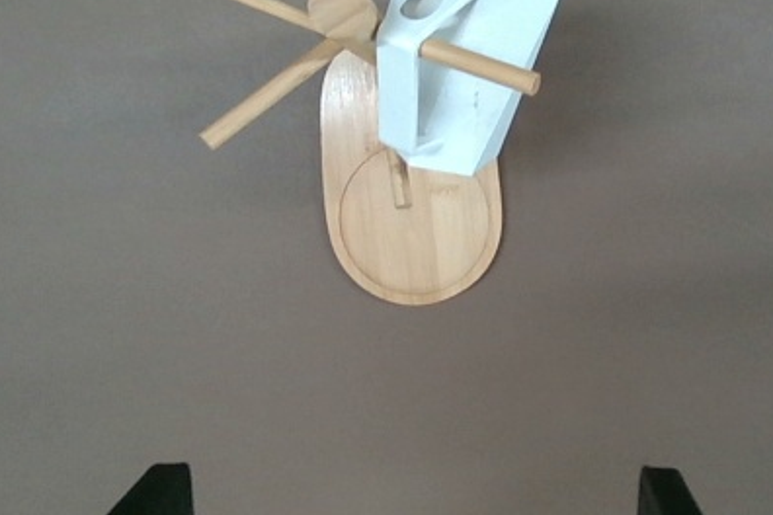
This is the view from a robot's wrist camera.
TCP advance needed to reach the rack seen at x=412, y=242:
435mm.
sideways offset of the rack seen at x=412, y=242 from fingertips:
Left: 30mm.
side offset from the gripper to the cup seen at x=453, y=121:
Right: 6mm.
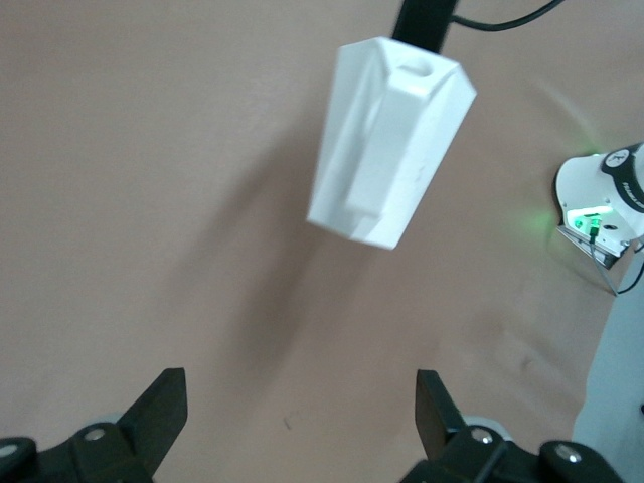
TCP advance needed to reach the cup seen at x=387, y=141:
91mm.
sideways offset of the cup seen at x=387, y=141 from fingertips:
Right: 49mm.
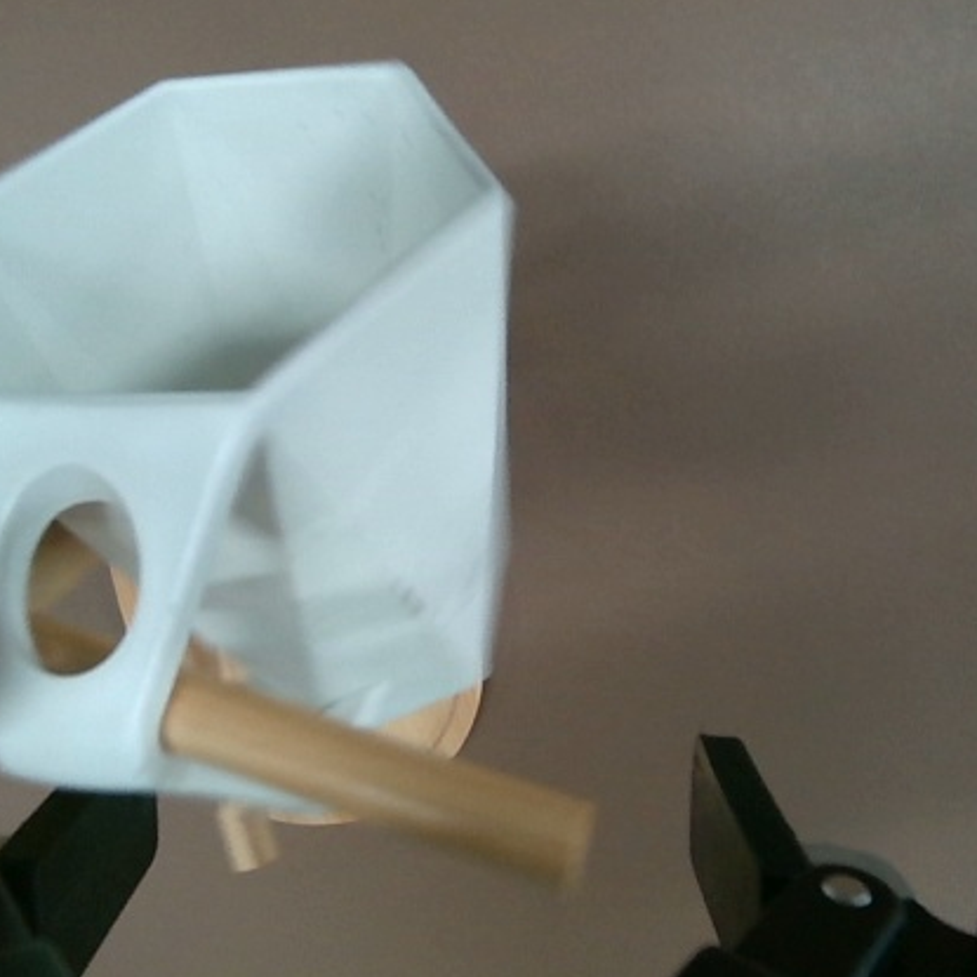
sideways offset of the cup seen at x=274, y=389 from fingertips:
Left: 13mm.
